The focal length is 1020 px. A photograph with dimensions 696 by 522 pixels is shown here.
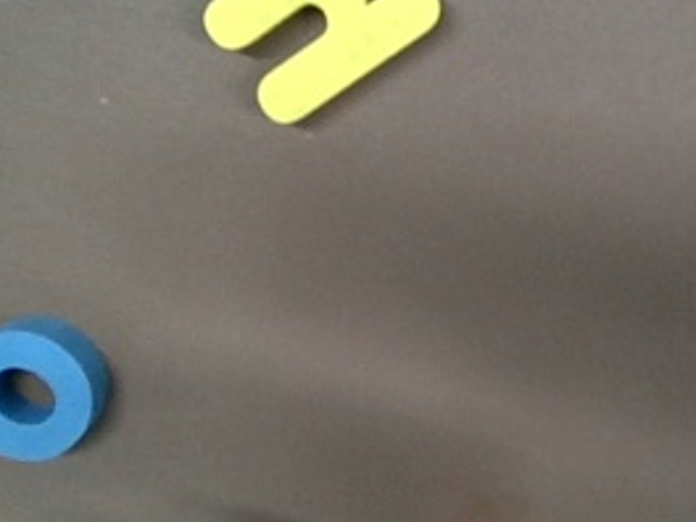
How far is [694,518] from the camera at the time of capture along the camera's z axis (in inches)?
7.38

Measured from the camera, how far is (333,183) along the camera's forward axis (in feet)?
0.59

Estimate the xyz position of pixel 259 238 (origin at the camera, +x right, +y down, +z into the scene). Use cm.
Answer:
(-1.5, -0.4, 18.3)

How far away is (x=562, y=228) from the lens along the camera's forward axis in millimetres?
176

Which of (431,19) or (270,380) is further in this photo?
(270,380)

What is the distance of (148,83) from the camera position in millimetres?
179

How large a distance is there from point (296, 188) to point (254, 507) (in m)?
0.06

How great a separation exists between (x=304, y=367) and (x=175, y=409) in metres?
0.03

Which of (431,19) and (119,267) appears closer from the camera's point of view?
(431,19)

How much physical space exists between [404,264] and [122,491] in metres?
0.07

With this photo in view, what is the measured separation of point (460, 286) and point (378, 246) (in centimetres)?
1.6

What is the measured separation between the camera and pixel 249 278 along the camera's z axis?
18.6cm

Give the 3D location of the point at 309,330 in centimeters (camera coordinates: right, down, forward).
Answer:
(-0.6, 1.3, 18.7)

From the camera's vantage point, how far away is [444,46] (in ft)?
0.56

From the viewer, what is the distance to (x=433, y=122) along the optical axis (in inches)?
6.86

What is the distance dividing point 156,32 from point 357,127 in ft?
0.12

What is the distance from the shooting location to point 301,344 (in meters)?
0.19

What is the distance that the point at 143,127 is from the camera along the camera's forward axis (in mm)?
181

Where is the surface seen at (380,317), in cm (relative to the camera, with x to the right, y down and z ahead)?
(0.6, 1.0, 18.5)

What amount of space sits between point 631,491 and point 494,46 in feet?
0.28
